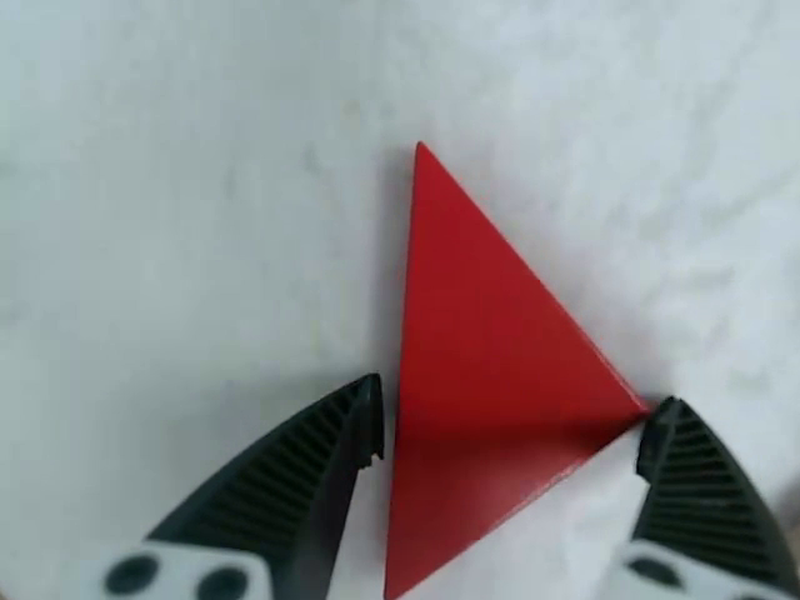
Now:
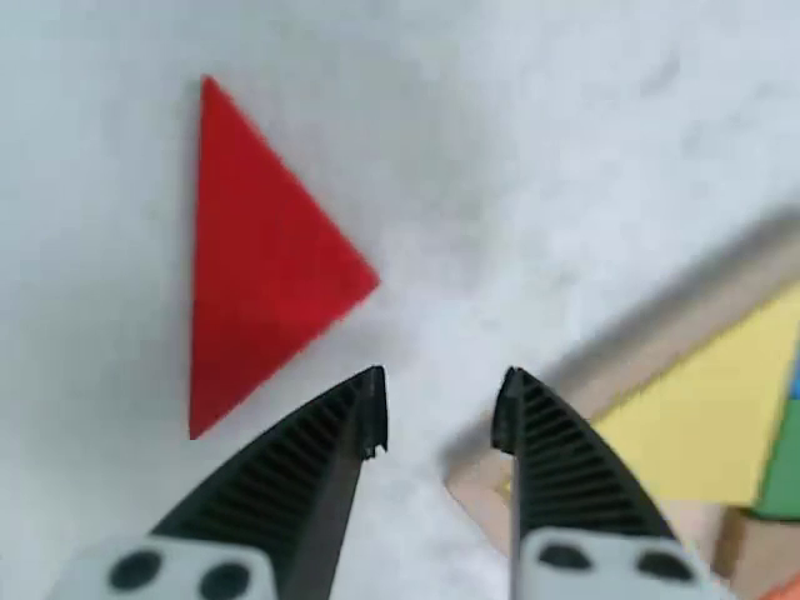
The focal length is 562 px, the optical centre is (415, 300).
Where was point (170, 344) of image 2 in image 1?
hidden
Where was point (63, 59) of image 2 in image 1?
[167, 110]
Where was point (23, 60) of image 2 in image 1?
[121, 119]
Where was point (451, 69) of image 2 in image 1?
[644, 39]
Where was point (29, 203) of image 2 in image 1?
[145, 284]
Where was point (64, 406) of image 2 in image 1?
hidden
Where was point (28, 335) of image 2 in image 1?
[156, 438]
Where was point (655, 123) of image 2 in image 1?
out of view
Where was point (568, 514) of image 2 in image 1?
on the gripper
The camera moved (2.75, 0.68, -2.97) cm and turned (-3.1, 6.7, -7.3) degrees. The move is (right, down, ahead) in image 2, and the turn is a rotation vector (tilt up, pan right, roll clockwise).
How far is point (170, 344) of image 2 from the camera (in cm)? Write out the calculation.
Match in image 1: hidden, so can't triangulate
Depth by eye ~ 15.4 cm
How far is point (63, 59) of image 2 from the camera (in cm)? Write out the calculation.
Match in image 1: (167, 110)
Lens distortion: small
Corrected for the turn = (167, 110) rotated by (3.1, -6.7, 7.3) degrees = (108, 26)
Disparity in x = 108 - 63 = 45 px
Pixels from centre = 108 - 415 = -307 px
Depth = (focal length * move right - pixels from centre * move ahead) / disparity = (562 * 2.75 - (-307) * (-2.97)) / 45 = (1545.5 - 911.79) / 45 = 633.71 / 45 = 14.1 cm
